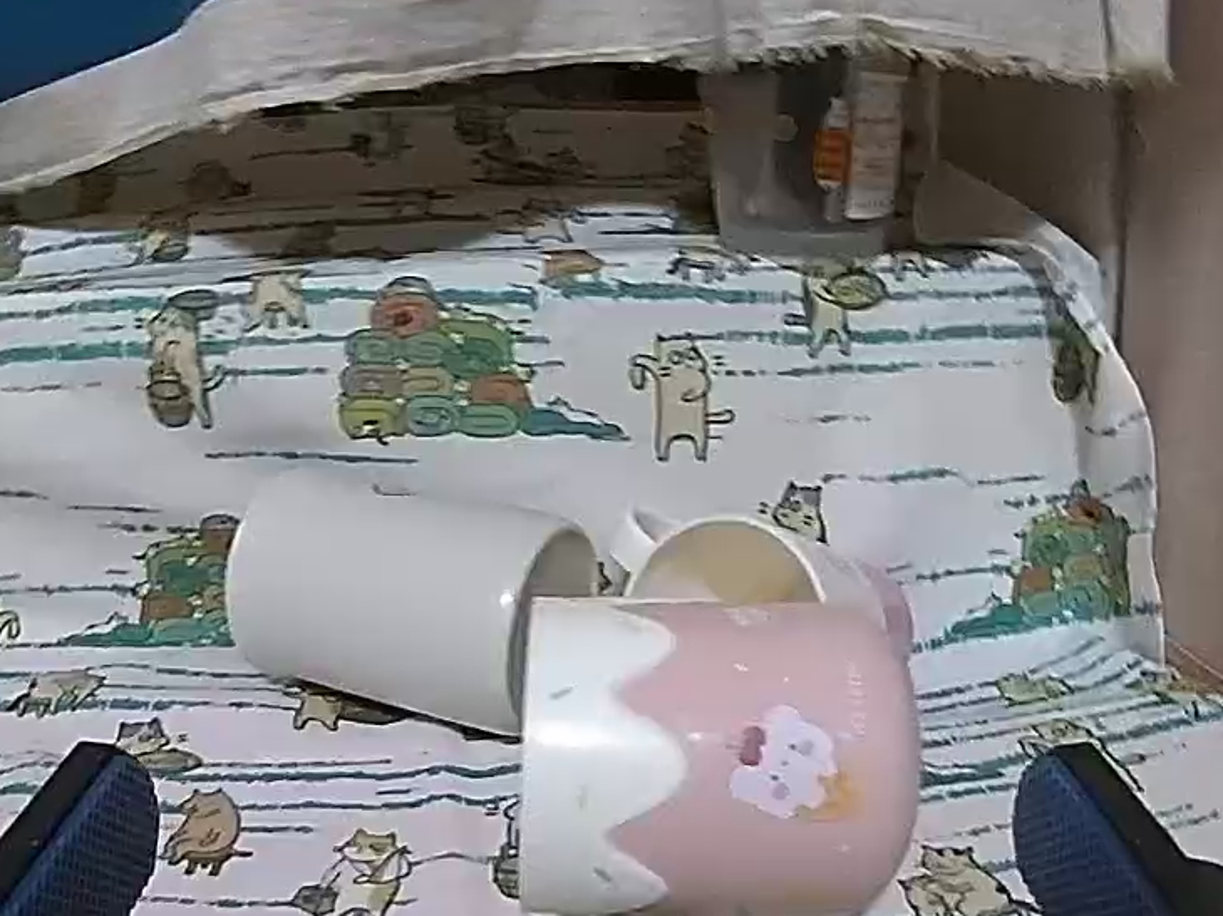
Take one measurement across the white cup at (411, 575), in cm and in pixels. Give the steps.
Real size ≈ 7.2 cm
Opposite edges: (377, 700), (432, 500)
Apparent size = √((432 − 377)² + (700 − 500)²) = 207 px
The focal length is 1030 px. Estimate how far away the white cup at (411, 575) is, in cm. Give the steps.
Depth = focal length × real size / apparent size = 1030 × 7.2 / 207 = 35.8 cm
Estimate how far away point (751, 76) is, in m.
0.387
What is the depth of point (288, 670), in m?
0.357
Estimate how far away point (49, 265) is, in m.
0.446
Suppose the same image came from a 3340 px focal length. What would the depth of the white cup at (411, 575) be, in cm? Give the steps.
Depth = focal length × real size / apparent size = 3340 × 7.2 / 207 = 116.2 cm
